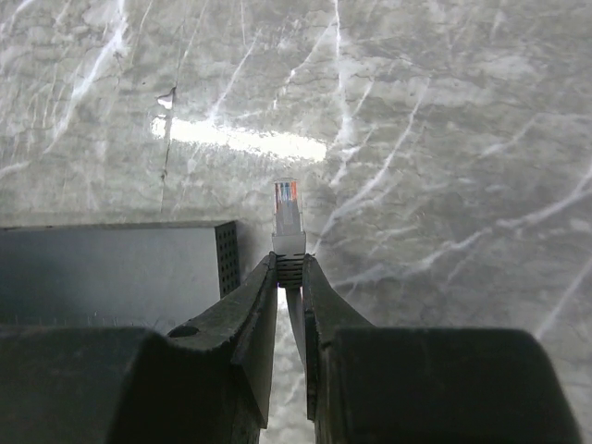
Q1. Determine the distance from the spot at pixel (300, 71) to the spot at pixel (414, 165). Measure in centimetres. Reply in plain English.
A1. Approximately 6.9 cm.

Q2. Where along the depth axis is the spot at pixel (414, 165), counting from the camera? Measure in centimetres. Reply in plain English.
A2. Estimated at 16.6 cm.

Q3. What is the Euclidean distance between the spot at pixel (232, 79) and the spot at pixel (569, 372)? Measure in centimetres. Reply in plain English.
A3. Somewhere around 20.8 cm.

